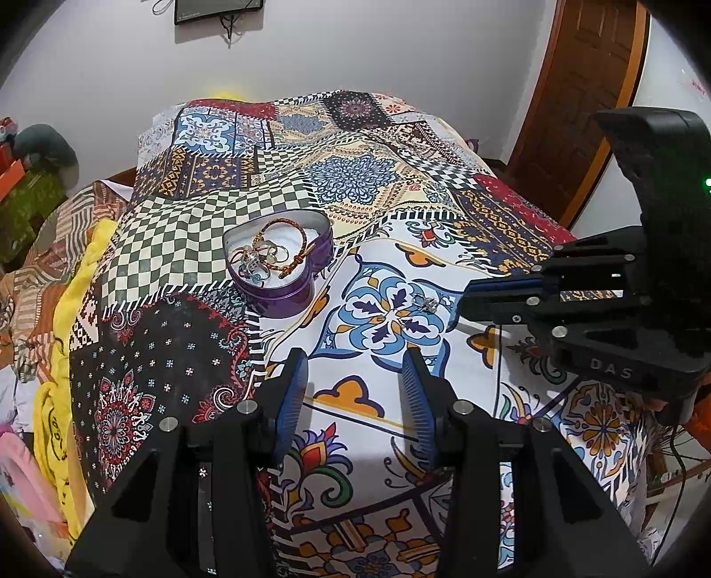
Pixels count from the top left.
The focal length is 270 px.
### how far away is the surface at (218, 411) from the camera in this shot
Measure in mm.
146 millimeters.

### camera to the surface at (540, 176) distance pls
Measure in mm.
1541 millimeters.

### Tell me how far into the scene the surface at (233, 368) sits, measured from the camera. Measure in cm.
17.5 centimeters.

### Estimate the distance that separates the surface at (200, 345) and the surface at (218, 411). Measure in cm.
5.8 centimeters.

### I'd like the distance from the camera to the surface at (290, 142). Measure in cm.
51.1 centimeters.

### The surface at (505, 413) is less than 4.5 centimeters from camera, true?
No.

